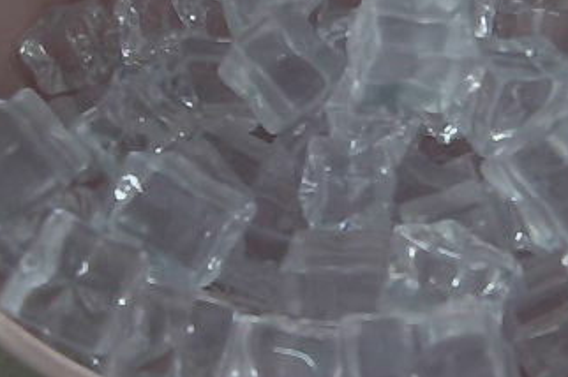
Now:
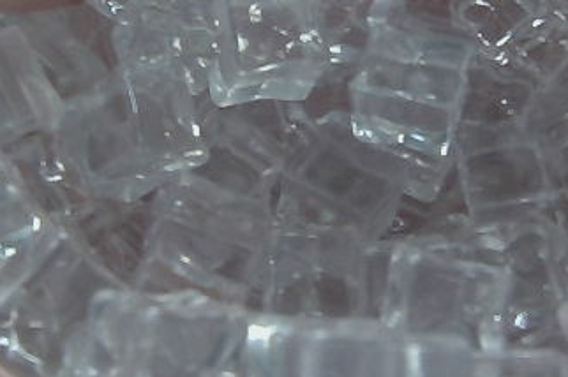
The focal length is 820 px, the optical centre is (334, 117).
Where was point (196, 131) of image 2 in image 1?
moved
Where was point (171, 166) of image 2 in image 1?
moved
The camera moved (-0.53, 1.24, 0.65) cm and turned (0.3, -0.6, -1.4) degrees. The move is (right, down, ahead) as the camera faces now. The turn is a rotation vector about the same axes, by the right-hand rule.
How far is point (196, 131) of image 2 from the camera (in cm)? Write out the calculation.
In image 1: it moved, so can't triangulate
Estimated depth ≈ 18.3 cm
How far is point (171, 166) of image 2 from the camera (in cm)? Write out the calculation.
In image 1: it moved, so can't triangulate
Estimated depth ≈ 17.4 cm
